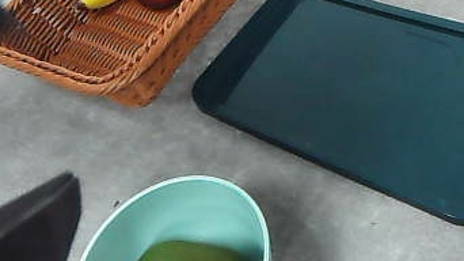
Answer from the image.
To reach the teal bowl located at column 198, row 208, how far do I go left or right, up or down, forward or back?
Answer: left 6.9 cm, down 17.4 cm, forward 23.0 cm
